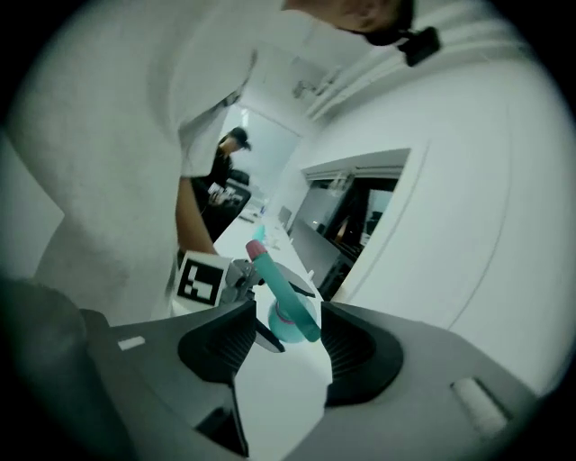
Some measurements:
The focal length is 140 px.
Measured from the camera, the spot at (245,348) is 0.07 metres away.
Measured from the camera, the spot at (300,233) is 1.15 metres away.
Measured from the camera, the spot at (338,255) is 0.61 metres away.
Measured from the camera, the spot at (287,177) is 2.46 metres away.
